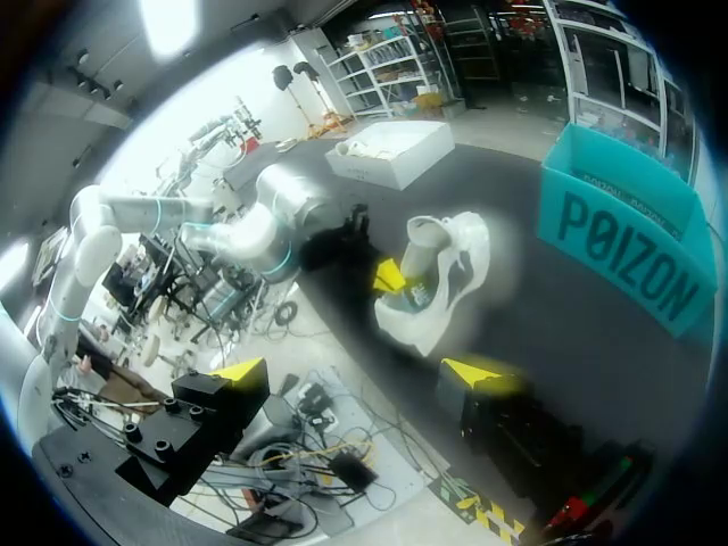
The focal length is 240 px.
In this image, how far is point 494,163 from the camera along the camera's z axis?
55.0 centimetres

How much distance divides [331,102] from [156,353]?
523.6 cm

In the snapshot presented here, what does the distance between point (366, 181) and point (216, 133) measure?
2.134m

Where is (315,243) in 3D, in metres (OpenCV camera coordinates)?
(-0.056, -0.044, 0.328)

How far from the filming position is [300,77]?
351.0 cm

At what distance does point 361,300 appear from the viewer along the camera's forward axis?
46.6 cm

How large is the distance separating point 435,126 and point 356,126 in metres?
4.145

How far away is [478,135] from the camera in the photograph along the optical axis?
7.128 feet

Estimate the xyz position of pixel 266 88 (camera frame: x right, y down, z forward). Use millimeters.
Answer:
(-1703, -3564, 3297)

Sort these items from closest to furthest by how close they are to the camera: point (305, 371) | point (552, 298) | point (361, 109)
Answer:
point (552, 298) < point (305, 371) < point (361, 109)

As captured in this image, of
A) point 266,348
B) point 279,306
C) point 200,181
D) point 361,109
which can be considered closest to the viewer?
point 266,348

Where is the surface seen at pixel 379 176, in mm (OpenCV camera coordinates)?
(69, -296, 676)

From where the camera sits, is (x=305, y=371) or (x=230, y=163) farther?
(x=230, y=163)

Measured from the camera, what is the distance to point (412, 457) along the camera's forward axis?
2.436 ft

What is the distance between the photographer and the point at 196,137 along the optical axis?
1.097m

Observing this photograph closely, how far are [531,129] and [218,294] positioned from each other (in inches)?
148.28

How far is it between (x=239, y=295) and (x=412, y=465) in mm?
1807

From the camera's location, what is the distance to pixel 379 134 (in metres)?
0.859

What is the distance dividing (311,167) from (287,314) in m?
1.041

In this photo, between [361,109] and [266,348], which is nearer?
[266,348]

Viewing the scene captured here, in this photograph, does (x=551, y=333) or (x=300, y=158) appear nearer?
(x=551, y=333)

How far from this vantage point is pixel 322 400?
997 mm

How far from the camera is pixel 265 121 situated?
362.9 centimetres
